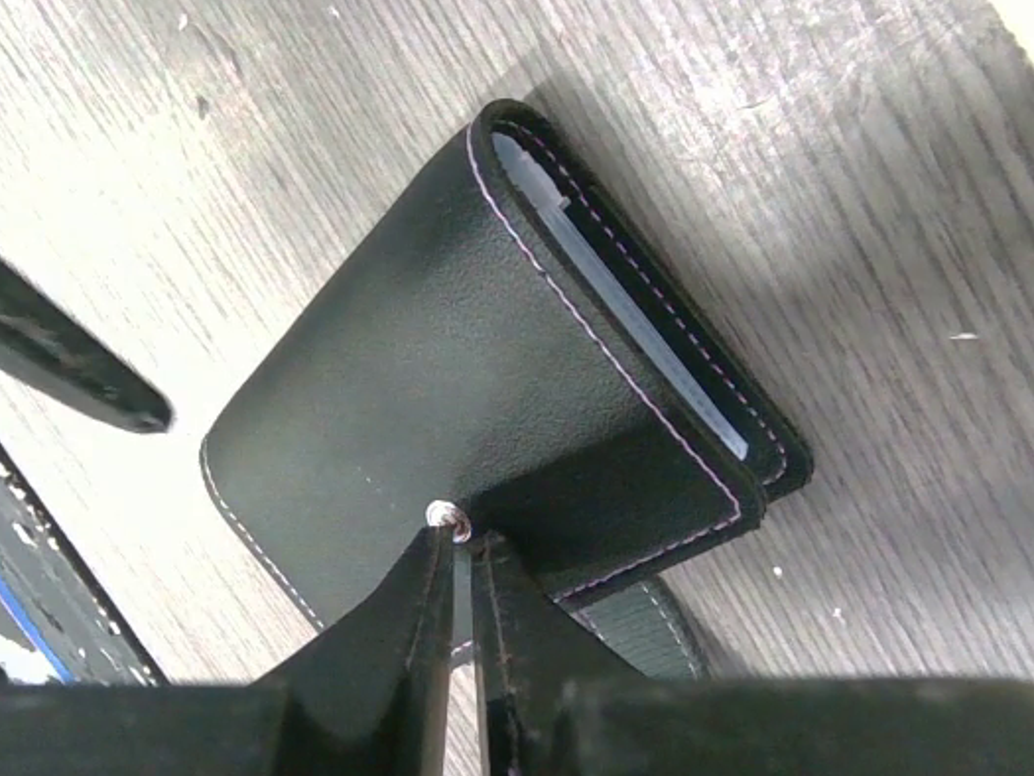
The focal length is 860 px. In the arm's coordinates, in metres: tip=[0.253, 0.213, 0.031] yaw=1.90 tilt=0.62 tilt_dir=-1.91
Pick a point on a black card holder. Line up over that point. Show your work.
Black card holder: at (501, 375)
Spot straight below the gripper: (520, 483)
Offset right in the image ≈ 0.008 m (measured parallel to the ground, though from here the point appears left of the landing spot)
Offset up in the image ≈ 0.034 m
Image right, in the arm's axes = (cos(yaw), sin(yaw)) = (cos(1.90), sin(1.90)) = (-0.323, 0.946)
Image up, in the arm's axes = (-sin(yaw), cos(yaw)) = (-0.946, -0.323)
Move = offset right × image right + offset up × image up = 0.008 × (-0.323, 0.946) + 0.034 × (-0.946, -0.323) = (-0.035, -0.003) m
New position = tip + move = (0.253, 0.213) + (-0.035, -0.003) = (0.218, 0.210) m
Length of the move = √((-0.035)² + (-0.003)²) = 0.035 m
Lined up to begin with (within 0.02 m)? 0.035 ≥ 0.02, so no
